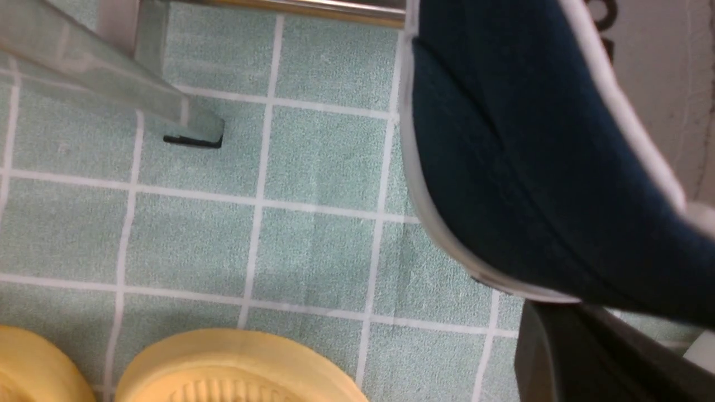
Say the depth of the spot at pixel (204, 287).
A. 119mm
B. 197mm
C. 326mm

B.

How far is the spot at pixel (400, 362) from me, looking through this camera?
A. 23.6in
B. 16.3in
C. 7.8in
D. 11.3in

C.

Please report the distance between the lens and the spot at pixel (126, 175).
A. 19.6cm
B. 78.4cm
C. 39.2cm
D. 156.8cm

A.

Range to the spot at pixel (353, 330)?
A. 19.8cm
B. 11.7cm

A.

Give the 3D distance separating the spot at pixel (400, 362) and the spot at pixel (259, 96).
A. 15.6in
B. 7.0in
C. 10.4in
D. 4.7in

D.

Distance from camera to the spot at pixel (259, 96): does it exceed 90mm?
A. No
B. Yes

B.

